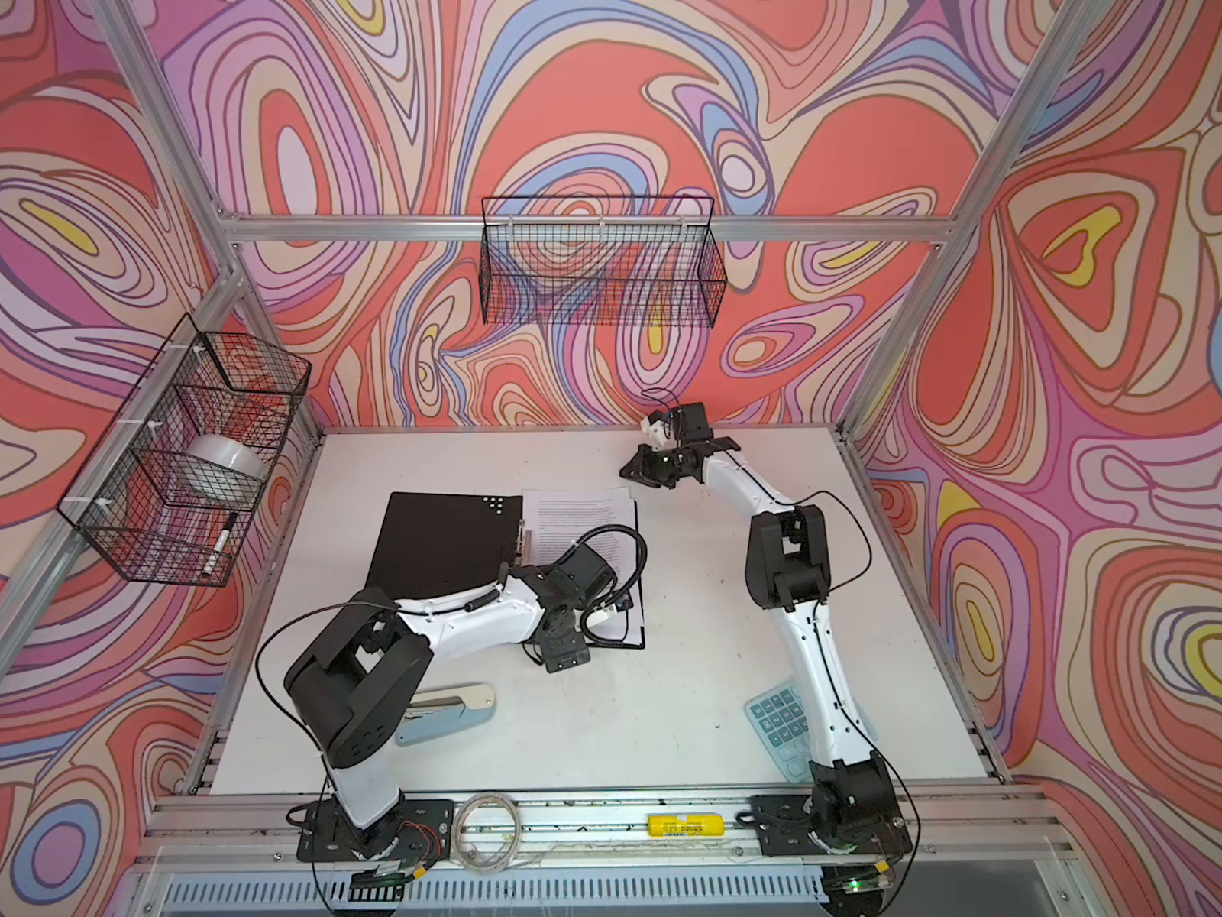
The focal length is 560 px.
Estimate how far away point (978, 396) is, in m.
0.892
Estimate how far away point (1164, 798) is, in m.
0.622
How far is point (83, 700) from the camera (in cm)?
65.9
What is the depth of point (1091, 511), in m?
0.704
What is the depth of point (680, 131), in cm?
85.1
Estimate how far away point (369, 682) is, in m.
0.462
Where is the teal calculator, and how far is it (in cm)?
(777, 714), 83.4 cm
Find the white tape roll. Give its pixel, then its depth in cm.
(226, 450), 75.4 cm
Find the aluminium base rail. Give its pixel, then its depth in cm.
(968, 826), 76.7 cm
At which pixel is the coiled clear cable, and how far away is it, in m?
(460, 846), 0.732 m
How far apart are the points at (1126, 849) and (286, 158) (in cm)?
144.7
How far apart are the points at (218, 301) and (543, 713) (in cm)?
82.4
